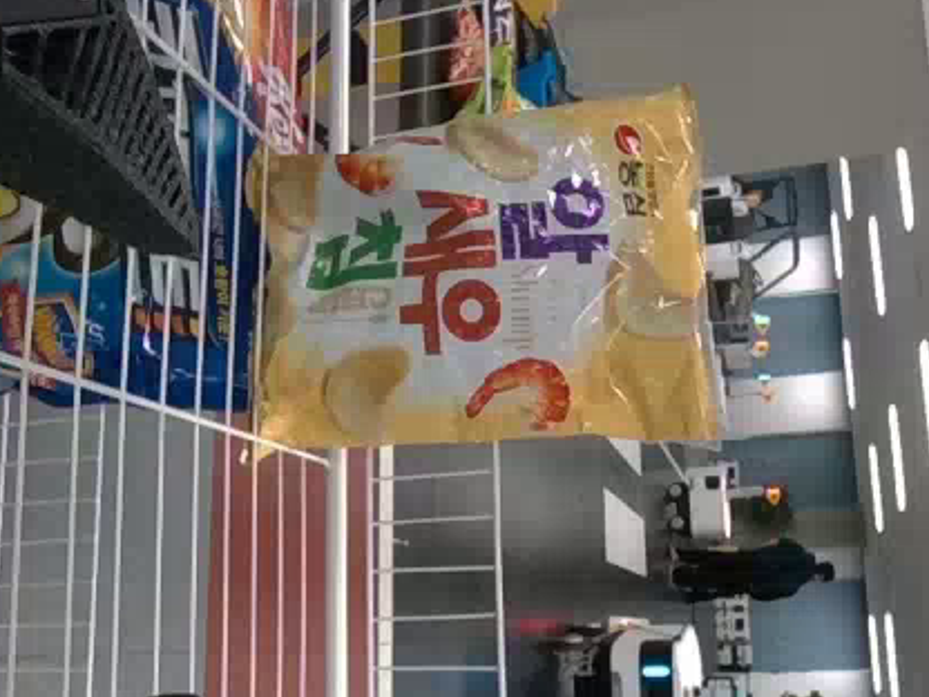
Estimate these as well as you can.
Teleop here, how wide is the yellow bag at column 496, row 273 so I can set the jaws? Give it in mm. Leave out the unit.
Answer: 218
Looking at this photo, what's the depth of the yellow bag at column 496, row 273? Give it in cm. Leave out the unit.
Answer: 41.7
